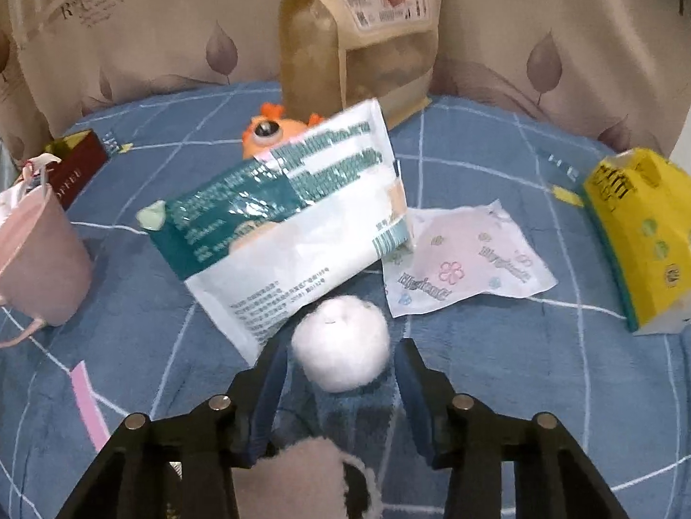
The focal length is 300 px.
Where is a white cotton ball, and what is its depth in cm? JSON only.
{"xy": [340, 343], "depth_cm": 11.4}
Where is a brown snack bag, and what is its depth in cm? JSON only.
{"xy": [359, 17], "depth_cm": 15.0}
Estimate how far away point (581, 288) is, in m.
0.160
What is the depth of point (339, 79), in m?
0.177
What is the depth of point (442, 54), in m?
0.275
